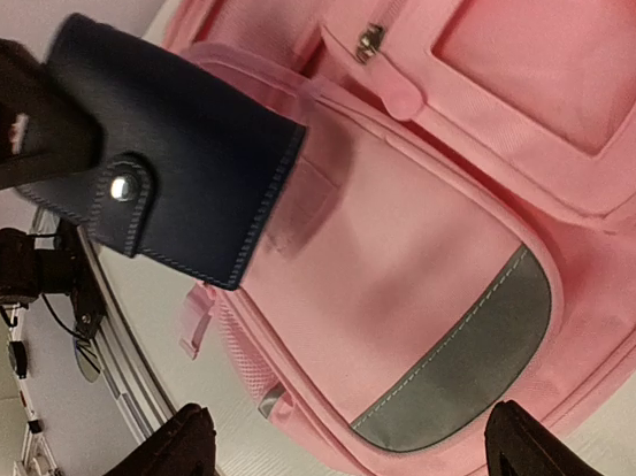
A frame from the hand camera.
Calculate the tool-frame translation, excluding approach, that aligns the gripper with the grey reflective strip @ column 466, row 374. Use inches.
Move 1.5 in right and 0.8 in down.
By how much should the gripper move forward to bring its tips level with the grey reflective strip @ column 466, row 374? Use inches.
That'd be 1.4 in.
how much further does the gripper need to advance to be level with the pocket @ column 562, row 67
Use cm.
Approximately 7.2 cm.
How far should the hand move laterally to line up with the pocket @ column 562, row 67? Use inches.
Maybe 2.9 in right.
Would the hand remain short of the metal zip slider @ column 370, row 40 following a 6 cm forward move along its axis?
yep
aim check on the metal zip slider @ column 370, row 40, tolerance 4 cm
nope
